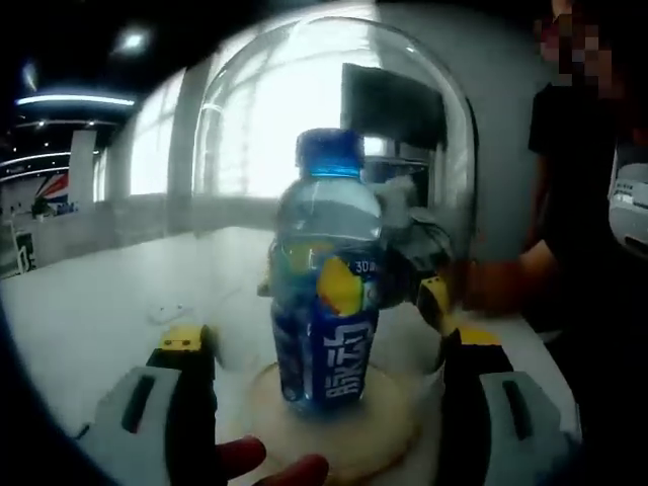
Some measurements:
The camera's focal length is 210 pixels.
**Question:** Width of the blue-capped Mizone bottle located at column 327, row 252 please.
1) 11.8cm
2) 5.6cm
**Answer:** 2

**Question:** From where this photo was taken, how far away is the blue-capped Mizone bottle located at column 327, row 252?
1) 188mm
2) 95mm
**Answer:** 2

